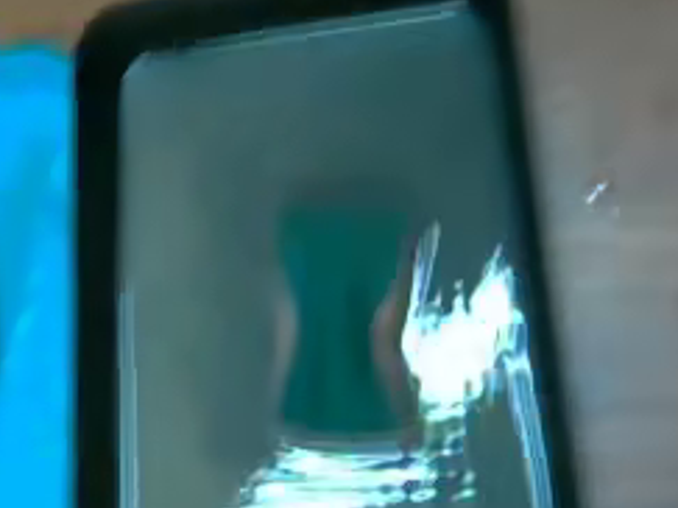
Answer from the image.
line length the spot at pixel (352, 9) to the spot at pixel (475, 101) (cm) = 7.1
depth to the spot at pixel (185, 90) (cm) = 41.8
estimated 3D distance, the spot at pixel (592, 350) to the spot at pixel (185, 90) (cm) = 20.7
